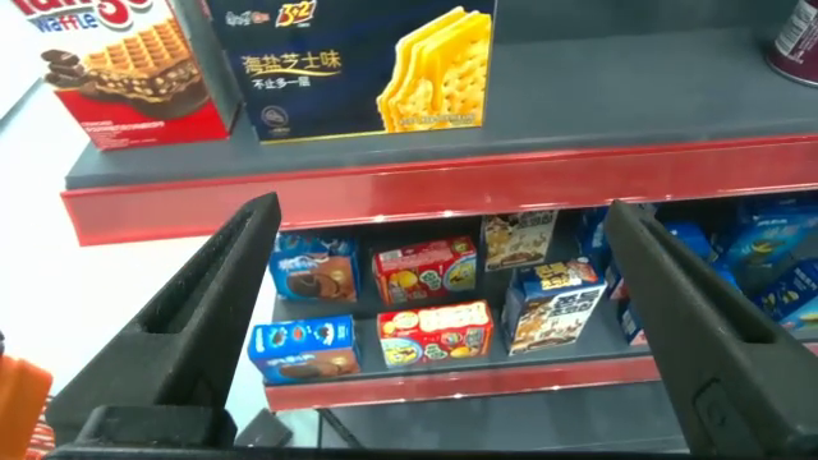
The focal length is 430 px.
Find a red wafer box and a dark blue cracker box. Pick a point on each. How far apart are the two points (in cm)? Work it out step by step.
Red wafer box: pixel (127, 64), depth ≈ 26.3 cm
Dark blue cracker box: pixel (359, 64), depth ≈ 25.9 cm
Gap in the image plane ≈ 14.6 cm
Depth gap = 26.3 - 25.9 = 0.4 cm
Distance = √(gap in the image plane² + depth gap²) = √(14.6² + 0.4²) = 14.6 cm
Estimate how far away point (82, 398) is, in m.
0.065
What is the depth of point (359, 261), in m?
0.702
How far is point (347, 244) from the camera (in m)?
0.649
